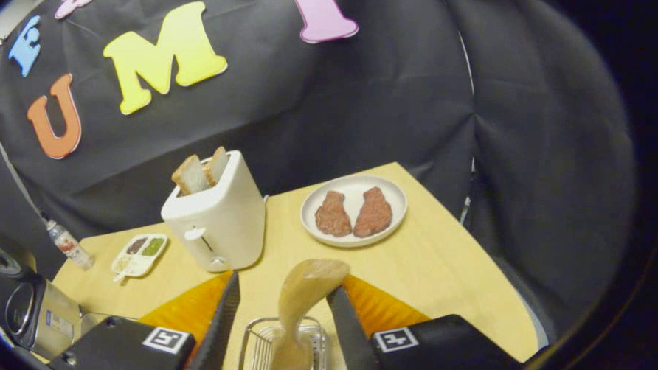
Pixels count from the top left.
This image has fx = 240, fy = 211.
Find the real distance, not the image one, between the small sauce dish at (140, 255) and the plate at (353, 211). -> 51.6 centimeters
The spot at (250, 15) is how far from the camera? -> 47.0 centimeters
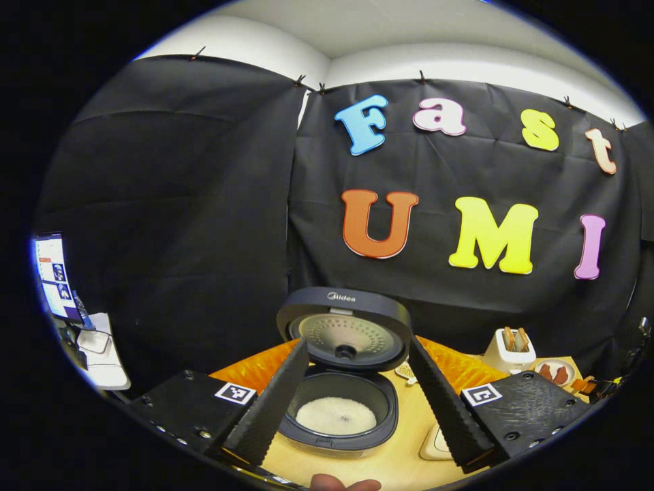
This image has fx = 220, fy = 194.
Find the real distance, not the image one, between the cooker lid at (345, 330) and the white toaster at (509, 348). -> 46.0 centimeters
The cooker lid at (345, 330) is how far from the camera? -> 32.8 centimeters
